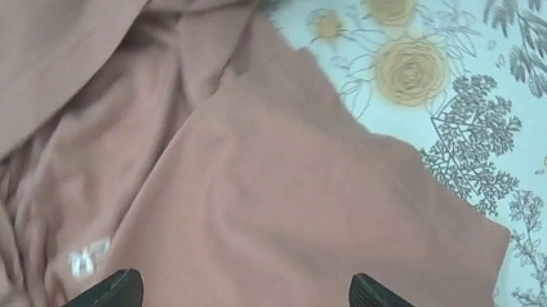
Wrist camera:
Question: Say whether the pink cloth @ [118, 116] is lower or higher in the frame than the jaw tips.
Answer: Higher.

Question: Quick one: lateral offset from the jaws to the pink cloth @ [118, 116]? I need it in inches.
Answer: Left 3 inches.

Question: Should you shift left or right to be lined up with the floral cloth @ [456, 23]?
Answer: Right.

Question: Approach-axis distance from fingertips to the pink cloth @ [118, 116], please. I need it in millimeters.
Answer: 159 millimeters.

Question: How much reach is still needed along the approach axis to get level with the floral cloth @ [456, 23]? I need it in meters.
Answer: 0.18 meters.

